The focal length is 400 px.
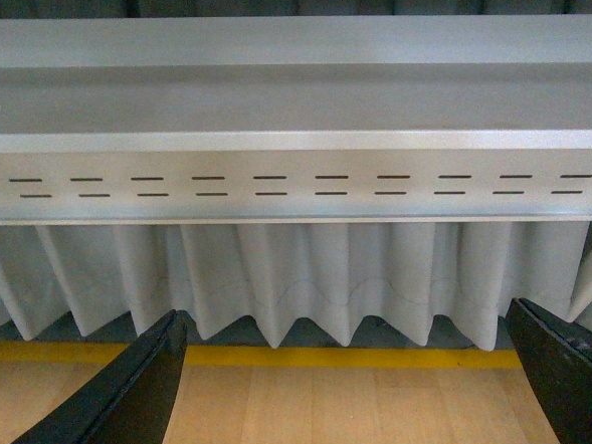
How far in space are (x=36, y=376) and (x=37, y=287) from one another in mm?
169

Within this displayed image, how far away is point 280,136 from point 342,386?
0.54 m

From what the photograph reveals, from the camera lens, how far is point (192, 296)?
78.3 centimetres

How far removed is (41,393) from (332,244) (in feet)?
1.98

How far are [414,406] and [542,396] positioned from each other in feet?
2.34

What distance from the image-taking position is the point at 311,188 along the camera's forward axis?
22.16 inches

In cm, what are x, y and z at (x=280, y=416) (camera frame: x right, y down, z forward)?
(-2.7, 34.5, 70.6)

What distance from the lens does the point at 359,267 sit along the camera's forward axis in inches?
29.76

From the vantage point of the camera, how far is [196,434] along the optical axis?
0.68m

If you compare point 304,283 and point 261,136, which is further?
point 304,283

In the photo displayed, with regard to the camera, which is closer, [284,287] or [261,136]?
[261,136]

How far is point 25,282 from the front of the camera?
0.76 m

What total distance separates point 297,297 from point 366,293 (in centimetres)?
13.4

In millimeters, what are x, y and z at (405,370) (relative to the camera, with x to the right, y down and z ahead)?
(216, 292, 784)

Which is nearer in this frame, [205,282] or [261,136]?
[261,136]

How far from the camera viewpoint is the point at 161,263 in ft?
2.46

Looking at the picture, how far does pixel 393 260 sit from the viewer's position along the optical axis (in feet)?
2.40

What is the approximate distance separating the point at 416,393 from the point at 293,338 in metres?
0.26

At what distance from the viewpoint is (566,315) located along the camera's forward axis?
732mm

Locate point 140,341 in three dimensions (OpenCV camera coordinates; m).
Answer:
(-0.033, 0.025, 0.084)

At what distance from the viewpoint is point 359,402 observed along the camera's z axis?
0.73 m
